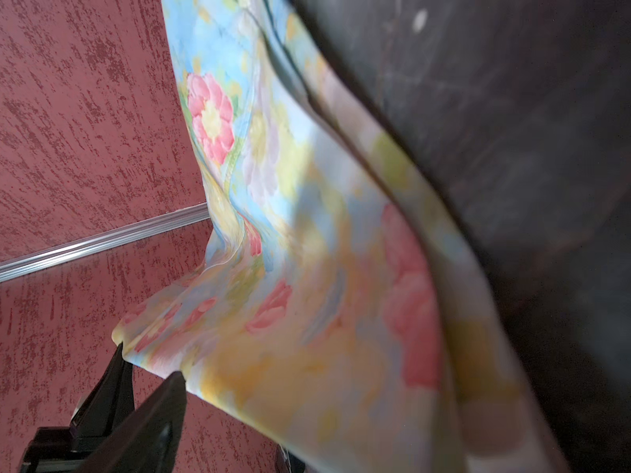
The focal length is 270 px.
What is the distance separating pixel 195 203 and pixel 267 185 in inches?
30.25

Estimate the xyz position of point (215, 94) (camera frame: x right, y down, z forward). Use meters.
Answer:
(-0.055, -0.072, 0.138)

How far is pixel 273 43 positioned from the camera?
0.296 ft

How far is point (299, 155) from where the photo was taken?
0.092m

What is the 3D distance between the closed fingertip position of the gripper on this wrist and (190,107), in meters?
0.171

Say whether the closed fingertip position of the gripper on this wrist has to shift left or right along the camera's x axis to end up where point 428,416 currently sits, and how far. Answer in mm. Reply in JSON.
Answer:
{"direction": "right", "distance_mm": 34}

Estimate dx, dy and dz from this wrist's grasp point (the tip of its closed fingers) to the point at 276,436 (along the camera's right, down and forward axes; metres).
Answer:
(-0.003, 0.010, -0.011)

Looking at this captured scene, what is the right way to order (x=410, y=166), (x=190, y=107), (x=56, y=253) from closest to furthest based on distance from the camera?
(x=410, y=166), (x=190, y=107), (x=56, y=253)

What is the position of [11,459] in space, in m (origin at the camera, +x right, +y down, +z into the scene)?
(-0.600, 0.413, 0.466)

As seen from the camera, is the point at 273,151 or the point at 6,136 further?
the point at 6,136

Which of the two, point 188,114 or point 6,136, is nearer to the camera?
point 188,114

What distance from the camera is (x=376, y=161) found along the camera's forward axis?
0.233 feet

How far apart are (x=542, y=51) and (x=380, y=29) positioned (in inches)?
1.36

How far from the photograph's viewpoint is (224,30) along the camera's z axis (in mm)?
113

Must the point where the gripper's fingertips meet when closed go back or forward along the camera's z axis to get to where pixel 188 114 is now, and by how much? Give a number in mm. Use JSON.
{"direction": "forward", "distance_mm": 86}

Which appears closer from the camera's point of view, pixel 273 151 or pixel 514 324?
pixel 514 324

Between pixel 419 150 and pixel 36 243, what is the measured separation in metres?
0.921

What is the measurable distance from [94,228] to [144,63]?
460 mm

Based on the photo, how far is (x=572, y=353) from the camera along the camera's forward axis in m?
0.050

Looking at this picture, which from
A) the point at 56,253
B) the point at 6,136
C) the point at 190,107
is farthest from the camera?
the point at 56,253

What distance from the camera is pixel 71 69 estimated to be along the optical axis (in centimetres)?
39.7

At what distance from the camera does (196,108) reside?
6.48 inches

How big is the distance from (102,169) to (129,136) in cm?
10.4

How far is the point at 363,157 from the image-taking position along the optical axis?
7.5 cm

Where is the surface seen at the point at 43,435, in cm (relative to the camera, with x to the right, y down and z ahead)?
(-24.4, 16.7, 21.4)

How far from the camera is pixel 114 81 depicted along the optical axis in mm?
443

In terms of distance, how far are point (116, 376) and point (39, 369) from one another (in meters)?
0.541
